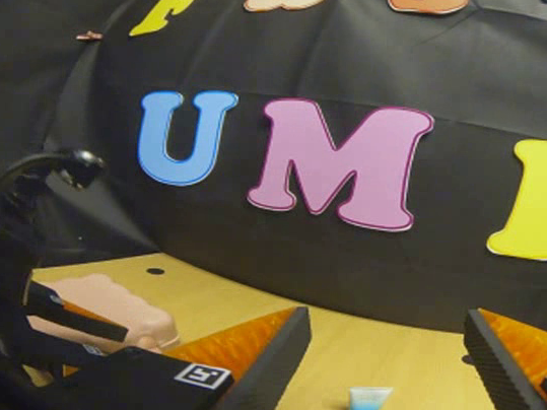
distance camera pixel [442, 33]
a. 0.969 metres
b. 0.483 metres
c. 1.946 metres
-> b.
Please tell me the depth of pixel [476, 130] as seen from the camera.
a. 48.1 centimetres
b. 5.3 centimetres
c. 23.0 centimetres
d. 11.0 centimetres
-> a.
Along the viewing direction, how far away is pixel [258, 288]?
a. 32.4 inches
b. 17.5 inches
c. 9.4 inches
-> a.
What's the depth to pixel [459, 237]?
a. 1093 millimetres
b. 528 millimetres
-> b.
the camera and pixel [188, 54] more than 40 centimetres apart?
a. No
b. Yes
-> b.
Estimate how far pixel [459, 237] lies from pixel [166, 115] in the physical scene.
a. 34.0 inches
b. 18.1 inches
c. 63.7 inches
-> a.
